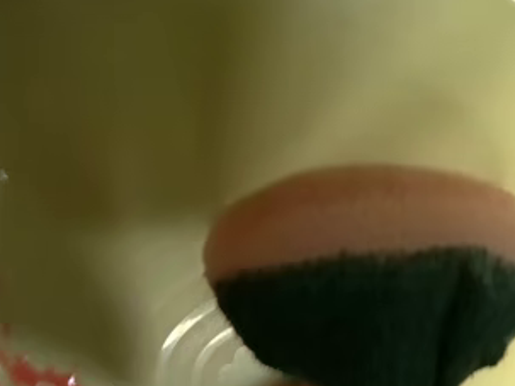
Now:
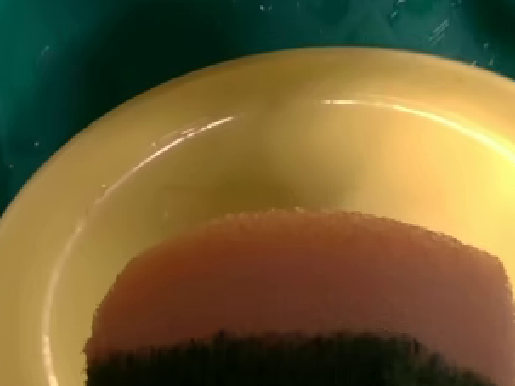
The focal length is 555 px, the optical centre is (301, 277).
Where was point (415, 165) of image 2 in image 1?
[399, 50]
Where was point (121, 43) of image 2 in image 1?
out of view
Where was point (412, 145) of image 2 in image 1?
[394, 14]
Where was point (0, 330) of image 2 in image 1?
out of view
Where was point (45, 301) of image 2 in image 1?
out of view
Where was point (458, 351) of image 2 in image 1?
on the gripper
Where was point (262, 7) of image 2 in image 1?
out of view
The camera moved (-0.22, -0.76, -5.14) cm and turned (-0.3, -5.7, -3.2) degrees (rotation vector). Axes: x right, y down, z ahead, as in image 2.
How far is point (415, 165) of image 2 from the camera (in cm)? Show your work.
Match in image 1: (399, 50)
Lens distortion: small
With the camera's turn undone = (399, 50) rotated by (0.3, 5.7, 3.2) degrees = (470, 49)
Disparity in y = 49 − 165 = -116 px
Pixels from centre = 49 − 277 = -228 px
Depth = (focal length × move down − pixels from centre × move ahead) ÷ disparity = (555 × (-0.76) − (-228) × (-5.14)) ÷ (-116) = (-421.8 − 1171.92) ÷ (-116) = -1593.72 ÷ (-116) = 13.7 cm
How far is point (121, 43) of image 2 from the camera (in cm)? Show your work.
Match in image 1: out of view, so can't triangulate
Depth by eye ≈ 12.1 cm
